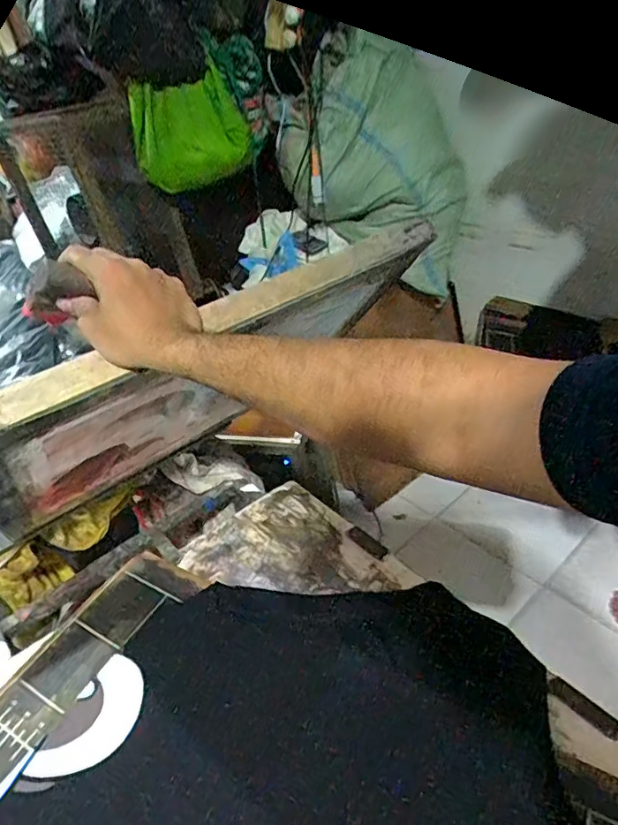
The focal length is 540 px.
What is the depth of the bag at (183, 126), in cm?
127.6
